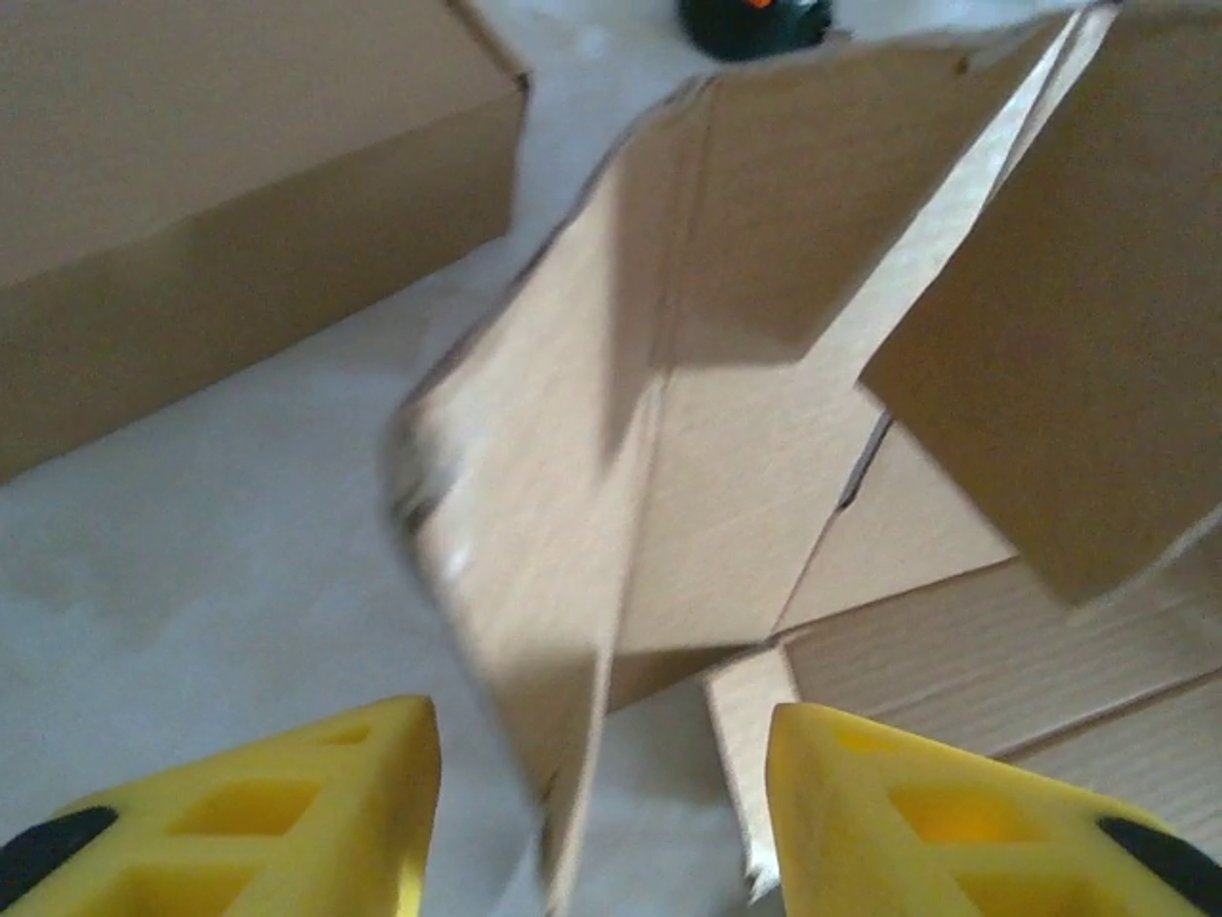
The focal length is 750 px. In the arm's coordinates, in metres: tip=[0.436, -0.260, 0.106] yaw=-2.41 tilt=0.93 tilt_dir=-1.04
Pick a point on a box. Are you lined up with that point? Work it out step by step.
Box: at (231, 172)
Spot straight below the gripper: (502, 775)
Error right in the picture ≈ -0.071 m
Error up in the picture ≈ 0.109 m
Picture right, in the arm's axes = (cos(yaw), sin(yaw)) = (cos(-2.41), sin(-2.41)) = (-0.744, -0.668)
Picture up, in the arm's axes = (-sin(yaw), cos(yaw)) = (0.668, -0.744)
Move = error right × picture right + error up × picture up = -0.071 × (-0.744, -0.668) + 0.109 × (0.668, -0.744) = (0.126, -0.034) m
Target = tip + move = (0.436, -0.260) + (0.126, -0.034) = (0.562, -0.294) m
Distance to move = √(0.126² + (-0.034)²) = 0.131 m
Lined up (within 0.02 m)? 0.131 ≥ 0.02, so no
